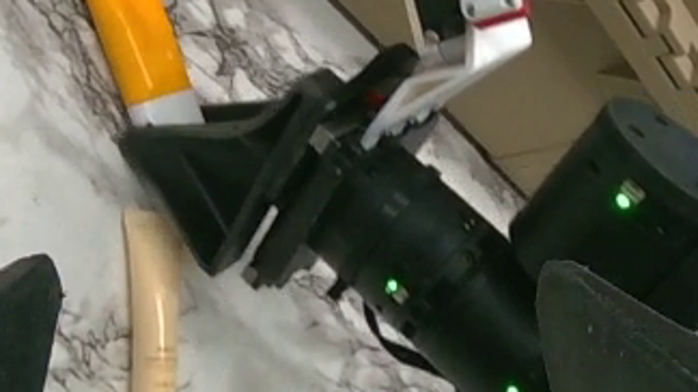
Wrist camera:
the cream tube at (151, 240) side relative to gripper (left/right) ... Left
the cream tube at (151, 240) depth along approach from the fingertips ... 5.6 in
